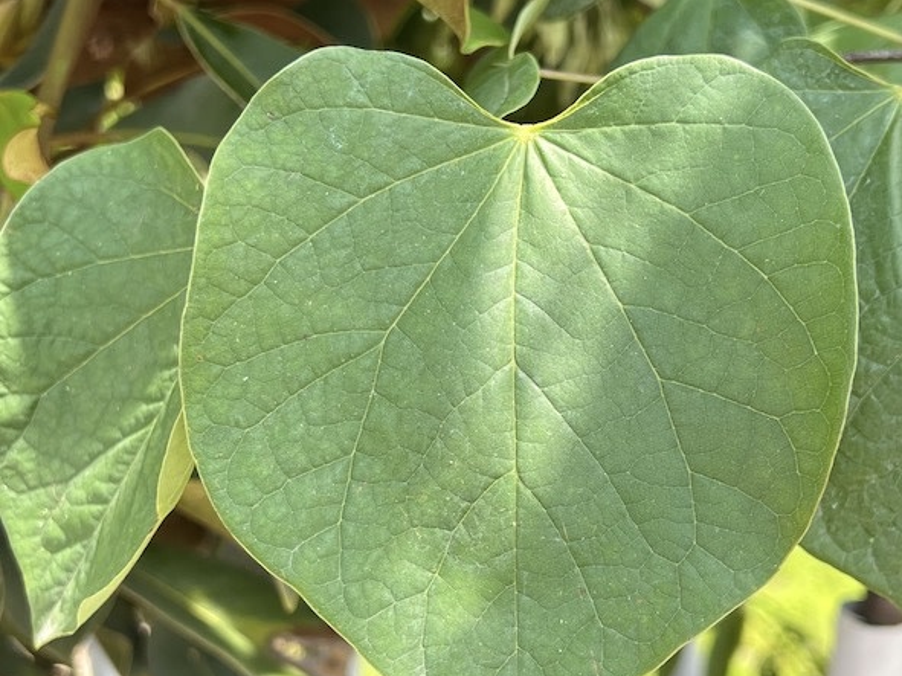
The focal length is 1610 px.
- For the glossy dark green leaf at 519,373, is its width over 0.066 metres? Return a boolean.
- True
- how far away is the glossy dark green leaf at 519,373 from the thin twig at 901,55
- 0.099 metres.
- Which has the lower depth value, the thin twig at 901,55 or the glossy dark green leaf at 519,373?
- The glossy dark green leaf.
